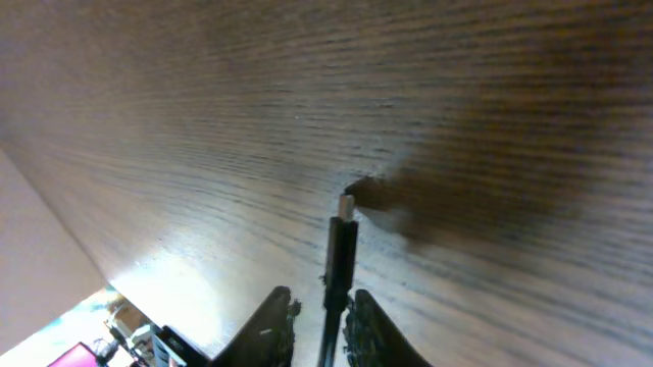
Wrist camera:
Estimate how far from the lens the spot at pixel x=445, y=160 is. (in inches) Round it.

It's 3 inches away.

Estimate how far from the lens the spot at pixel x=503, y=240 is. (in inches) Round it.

It's 3 inches away.

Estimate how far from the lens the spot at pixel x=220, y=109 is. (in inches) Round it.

It's 4 inches away.

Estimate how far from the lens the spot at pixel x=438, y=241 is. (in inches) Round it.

It's 3 inches away.

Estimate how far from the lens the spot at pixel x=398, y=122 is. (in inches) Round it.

It's 3 inches away.

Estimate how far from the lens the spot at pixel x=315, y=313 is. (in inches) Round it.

It's 6 inches away.

